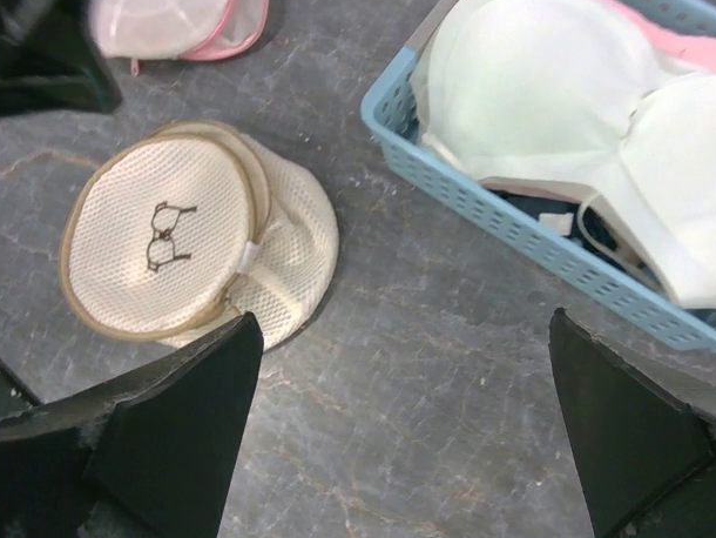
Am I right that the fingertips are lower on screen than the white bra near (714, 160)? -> yes
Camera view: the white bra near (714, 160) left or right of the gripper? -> right
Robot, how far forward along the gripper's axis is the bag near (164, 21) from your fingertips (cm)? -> 34.7
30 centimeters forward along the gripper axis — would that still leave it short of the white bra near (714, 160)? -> no
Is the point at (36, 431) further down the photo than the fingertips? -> yes
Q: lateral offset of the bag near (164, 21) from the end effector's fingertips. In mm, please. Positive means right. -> -205
